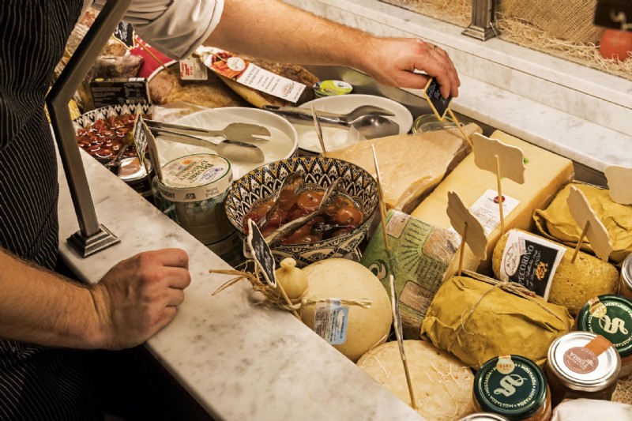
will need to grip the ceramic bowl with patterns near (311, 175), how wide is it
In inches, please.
7.9 in
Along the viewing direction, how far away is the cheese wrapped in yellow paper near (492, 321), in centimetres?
113.5 cm
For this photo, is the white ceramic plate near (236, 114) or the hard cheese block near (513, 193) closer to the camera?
the hard cheese block
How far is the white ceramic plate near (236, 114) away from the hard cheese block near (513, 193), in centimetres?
49.4 cm
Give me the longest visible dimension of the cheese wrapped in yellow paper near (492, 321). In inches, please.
6.7 in
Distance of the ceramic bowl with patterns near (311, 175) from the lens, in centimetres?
132.4 cm
